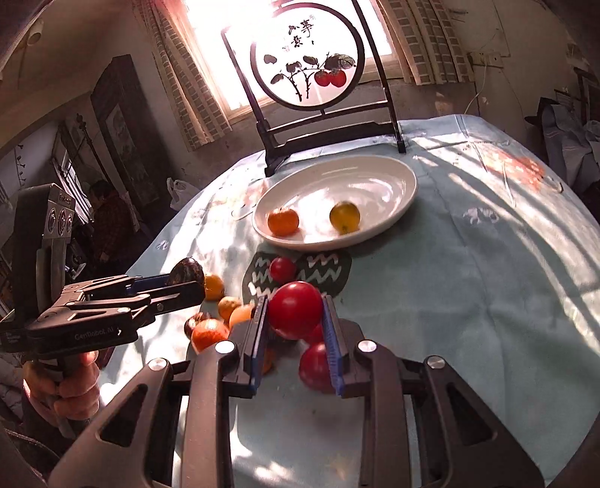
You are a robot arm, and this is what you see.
**Question:** Suppose both were swapped for identical balls at the same spots. Which ball would appear tinier, the small red tomato located at x=282, y=268 or the glossy red tomato located at x=294, y=311?
**Answer:** the small red tomato

**Question:** In image coordinates where y increases downward, which object has the smaller y value: the yellowish citrus fruit located at x=344, y=216 or the glossy red tomato located at x=294, y=311?
**Answer:** the yellowish citrus fruit

**Question:** If this scene were split into depth-ordered layers for compositing, would the layer for the small red tomato located at x=282, y=268 sit below the layer for the glossy red tomato located at x=294, y=311?
**Answer:** yes

**Question:** Which of the glossy red tomato located at x=294, y=311 or the yellowish citrus fruit located at x=344, y=216 would a wiper moving downward from the image's top border reach sooner?
**Answer:** the yellowish citrus fruit

